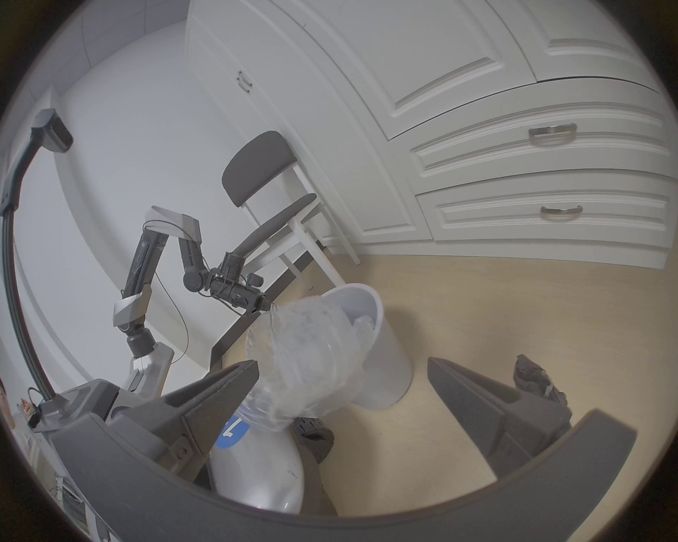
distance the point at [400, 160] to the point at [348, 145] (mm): 194
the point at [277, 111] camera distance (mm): 578
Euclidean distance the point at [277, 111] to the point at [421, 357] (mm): 1004
